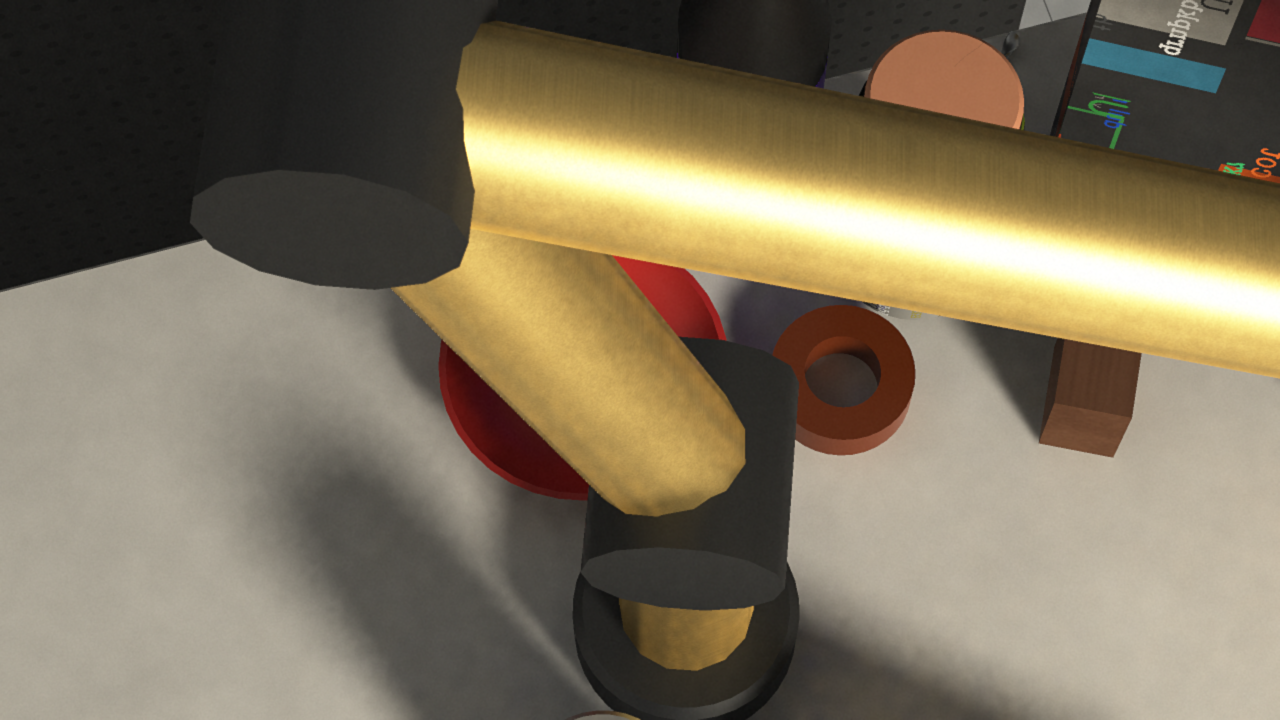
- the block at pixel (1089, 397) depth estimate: 1070 mm
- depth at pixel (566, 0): 1625 mm
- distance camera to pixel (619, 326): 772 mm
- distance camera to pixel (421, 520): 1101 mm
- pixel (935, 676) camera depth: 1075 mm
